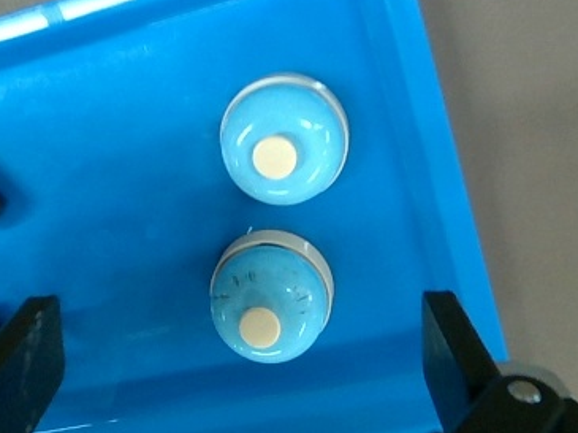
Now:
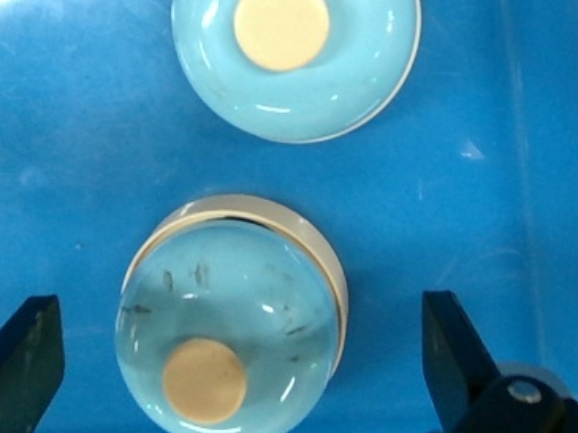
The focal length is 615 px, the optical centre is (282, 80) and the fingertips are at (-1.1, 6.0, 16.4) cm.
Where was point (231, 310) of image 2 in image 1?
[269, 292]
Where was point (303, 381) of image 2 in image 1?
[309, 323]
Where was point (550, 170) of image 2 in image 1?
[419, 201]
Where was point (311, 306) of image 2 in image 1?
[308, 285]
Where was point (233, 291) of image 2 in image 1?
[268, 282]
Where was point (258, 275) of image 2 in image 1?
[280, 273]
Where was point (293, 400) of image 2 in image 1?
[305, 333]
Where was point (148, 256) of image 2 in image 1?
[223, 269]
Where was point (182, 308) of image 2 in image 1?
[244, 294]
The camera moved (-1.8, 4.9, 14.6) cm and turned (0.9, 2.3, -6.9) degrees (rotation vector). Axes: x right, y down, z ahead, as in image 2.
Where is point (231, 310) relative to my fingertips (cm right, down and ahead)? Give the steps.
Same point in image 1: (269, 292)
Lens distortion: small, but the point shifts too little to triangulate reliably
Estimated depth ≈ 14.3 cm
Right of the camera = (x - centre x) × depth / focal length = (231 - 282) × 14.3 / 615 = -1.2 cm
Down from the camera = (y - centre y) × depth / focal length = (310 - 80) × 14.3 / 615 = 5.3 cm
From the fingertips = (right, down, depth) - fingertips = (-1.2, 5.3, 14.3) - (-1.1, 6.0, 16.4) = (-0.1, -0.7, -2.1) cm
Is that point where the fingertips would close? yes
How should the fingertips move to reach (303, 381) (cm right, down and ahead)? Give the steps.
Same point in image 1: (309, 323)
Lens distortion: small
Without the rotation = (309, 323) rotated by (-0.9, -2.3, 6.9) degrees = (254, 334)
Disparity in x = 254 - 303 = -49 px
Pixels from centre = 254 - 282 = -28 px
Depth = (focal length × move right - pixels from centre × move ahead) / disparity = (615 × (-1.8) - (-28) × 14.6) / (-49) = (-1107 - (-408.8)) / (-49) = -698.2 / (-49) = 14.2 cm
Right of the camera = (x - centre x) × depth / focal length = (303 - 282) × 14.2 / 615 = 0.5 cm
Down from the camera = (y - centre y) × depth / focal length = (381 - 80) × 14.2 / 615 = 6.9 cm
From the fingertips = (right, down, depth) - fingertips = (0.5, 6.9, 14.2) - (-1.1, 6.0, 16.4) = (1.6, 0.9, -2.2) cm
Is that point where the fingertips would close? yes
